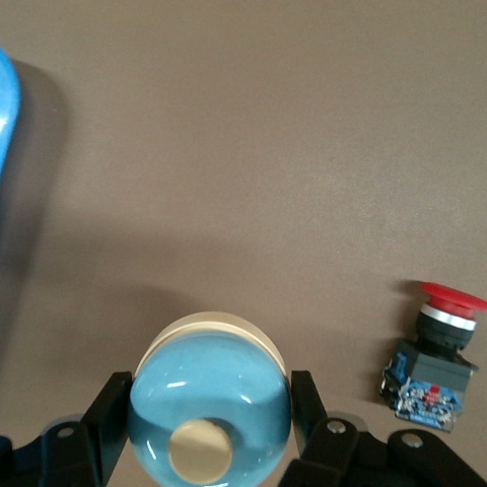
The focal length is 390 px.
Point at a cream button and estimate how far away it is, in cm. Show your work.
Position in the image: (199, 443)
Edges: (168, 451), (232, 451)
Apparent size = 232 - 168 = 64 px
Real size ≈ 1.9 cm
Depth = focal length * real size / apparent size = 390 * 1.9 / 64 = 11.6 cm
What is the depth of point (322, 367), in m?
0.244
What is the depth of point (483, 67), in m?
0.237
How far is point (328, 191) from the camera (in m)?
0.240
